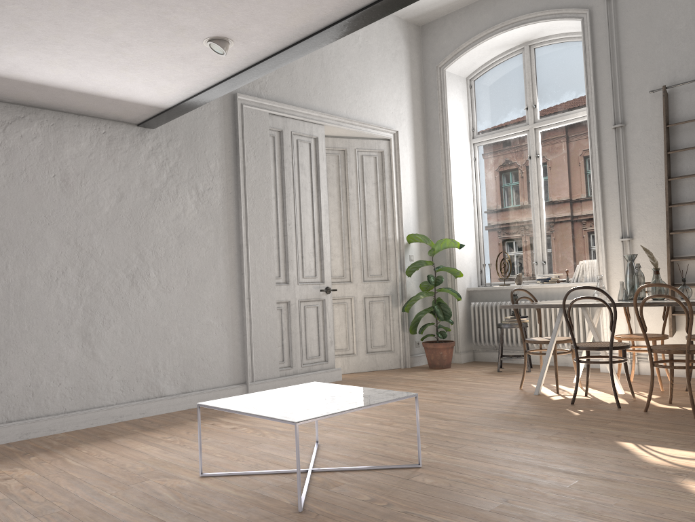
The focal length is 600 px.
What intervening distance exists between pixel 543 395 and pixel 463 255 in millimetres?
2895

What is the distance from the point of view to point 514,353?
24.0 feet

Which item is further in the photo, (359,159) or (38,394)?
(359,159)

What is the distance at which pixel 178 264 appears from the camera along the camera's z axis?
5.33m

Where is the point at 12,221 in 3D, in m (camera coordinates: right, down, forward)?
(-2.46, -0.33, 4.41)

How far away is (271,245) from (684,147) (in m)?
4.08

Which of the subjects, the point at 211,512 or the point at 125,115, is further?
the point at 125,115

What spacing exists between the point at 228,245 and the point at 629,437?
12.2 feet

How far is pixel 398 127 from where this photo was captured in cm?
755

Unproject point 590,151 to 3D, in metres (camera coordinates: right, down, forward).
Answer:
(2.57, -1.20, 6.35)

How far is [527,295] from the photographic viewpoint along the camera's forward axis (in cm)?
720

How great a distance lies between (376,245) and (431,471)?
437 centimetres

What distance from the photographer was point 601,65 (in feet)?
20.6

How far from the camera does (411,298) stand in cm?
730

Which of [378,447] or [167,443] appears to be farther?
[167,443]

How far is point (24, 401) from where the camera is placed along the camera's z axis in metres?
4.39

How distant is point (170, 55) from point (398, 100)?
4317mm

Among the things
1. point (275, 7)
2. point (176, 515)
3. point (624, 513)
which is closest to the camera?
point (624, 513)

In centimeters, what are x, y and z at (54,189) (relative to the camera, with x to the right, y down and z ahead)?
(-226, -59, 463)

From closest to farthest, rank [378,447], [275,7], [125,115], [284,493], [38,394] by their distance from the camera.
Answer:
[284,493], [275,7], [378,447], [38,394], [125,115]

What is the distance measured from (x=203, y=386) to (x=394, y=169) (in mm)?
3580

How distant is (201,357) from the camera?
5.43 m

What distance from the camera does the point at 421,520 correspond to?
98.2 inches
